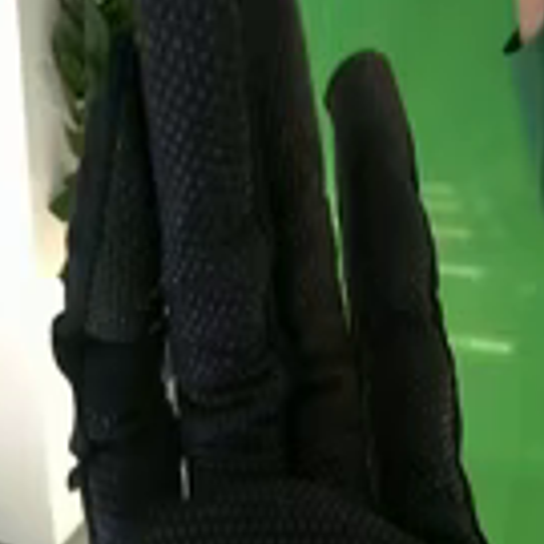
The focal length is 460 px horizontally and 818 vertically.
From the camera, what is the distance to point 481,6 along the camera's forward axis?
3.546ft

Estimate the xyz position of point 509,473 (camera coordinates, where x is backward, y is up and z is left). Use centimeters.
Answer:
(-117.2, -30.0, -62.8)

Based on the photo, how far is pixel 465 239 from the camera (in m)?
1.157

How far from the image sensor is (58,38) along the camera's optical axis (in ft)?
7.137

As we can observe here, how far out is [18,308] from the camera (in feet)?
7.218

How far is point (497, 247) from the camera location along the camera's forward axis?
3.692ft

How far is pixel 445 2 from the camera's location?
1118 millimetres

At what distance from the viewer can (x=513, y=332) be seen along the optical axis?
1131 millimetres

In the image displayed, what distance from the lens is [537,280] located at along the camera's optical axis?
3.587 feet

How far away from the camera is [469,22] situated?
1.096 m
